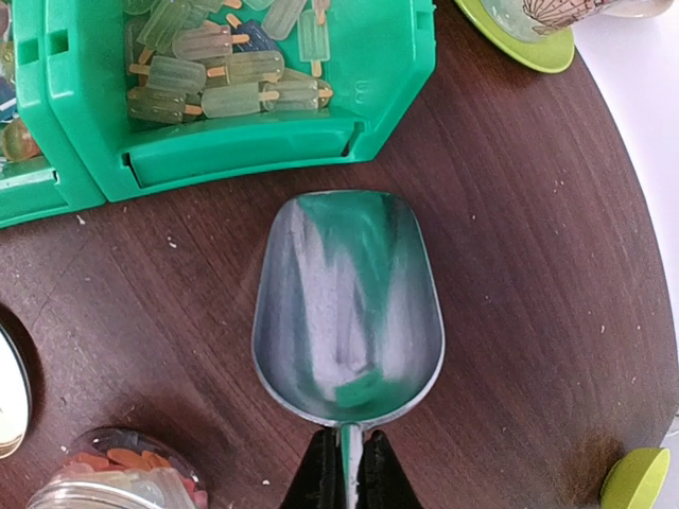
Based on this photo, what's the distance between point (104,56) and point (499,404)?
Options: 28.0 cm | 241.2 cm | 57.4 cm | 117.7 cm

28.0 cm

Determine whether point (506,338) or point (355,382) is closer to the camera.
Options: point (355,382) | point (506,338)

point (355,382)

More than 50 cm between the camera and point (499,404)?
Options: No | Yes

No

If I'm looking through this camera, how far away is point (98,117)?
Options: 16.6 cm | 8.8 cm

8.8 cm

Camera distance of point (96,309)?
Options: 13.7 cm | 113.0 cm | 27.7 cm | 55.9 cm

13.7 cm

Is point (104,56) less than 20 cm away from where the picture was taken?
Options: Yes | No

Yes

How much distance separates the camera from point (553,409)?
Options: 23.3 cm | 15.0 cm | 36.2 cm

23.3 cm

